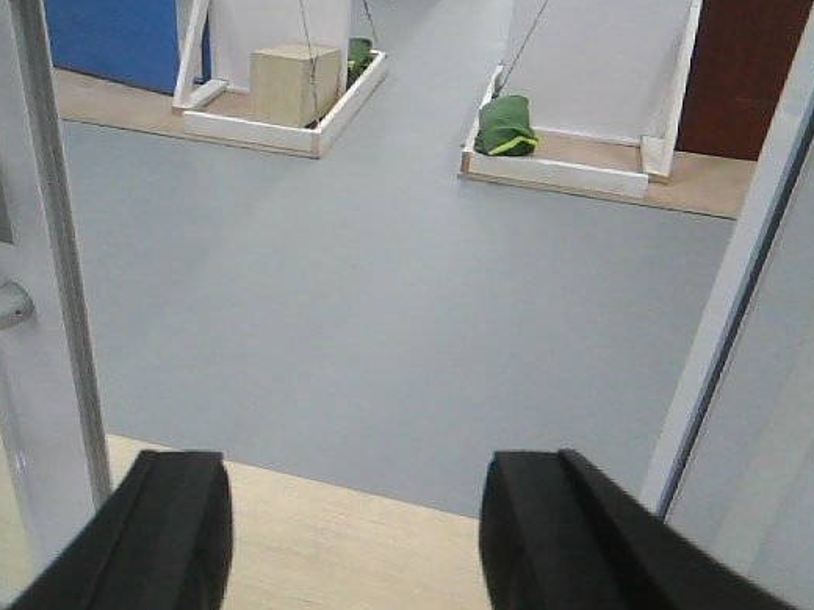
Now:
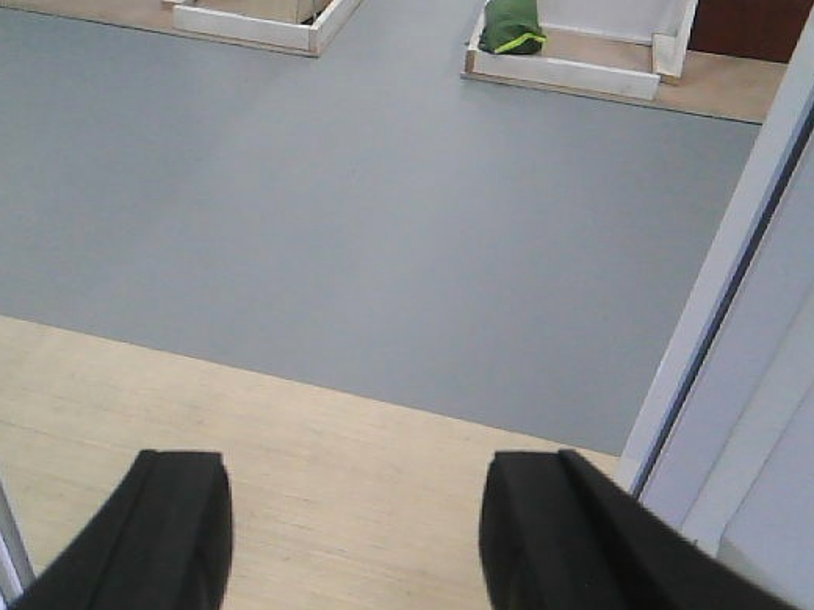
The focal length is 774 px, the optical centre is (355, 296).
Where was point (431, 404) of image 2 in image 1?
[432, 500]
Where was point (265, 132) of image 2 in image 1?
[268, 229]
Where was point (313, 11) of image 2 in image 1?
[316, 116]
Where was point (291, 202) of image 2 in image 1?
[293, 297]
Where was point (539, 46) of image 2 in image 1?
[531, 148]
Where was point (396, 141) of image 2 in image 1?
[396, 238]
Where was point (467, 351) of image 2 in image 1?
[467, 445]
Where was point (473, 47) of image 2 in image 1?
[468, 149]
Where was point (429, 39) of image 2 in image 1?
[426, 141]
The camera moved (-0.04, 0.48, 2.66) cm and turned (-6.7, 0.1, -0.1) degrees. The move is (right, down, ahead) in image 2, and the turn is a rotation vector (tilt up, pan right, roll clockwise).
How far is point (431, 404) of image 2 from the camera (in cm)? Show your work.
In image 1: (432, 500)
Lens distortion: small
With the camera's turn undone = (432, 500) rotated by (6.7, -0.1, 0.1) degrees = (429, 406)
Parallax in x = 429 - 431 = -2 px, too small to triangulate
Depth ≈ 143.9 cm
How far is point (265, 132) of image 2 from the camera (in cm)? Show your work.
In image 1: (268, 229)
Lens distortion: small
With the camera's turn undone = (268, 229) rotated by (6.7, -0.1, 0.1) degrees = (265, 136)
Parallax in y = 136 - 132 = 4 px, too small to triangulate
Depth ≈ 220.2 cm
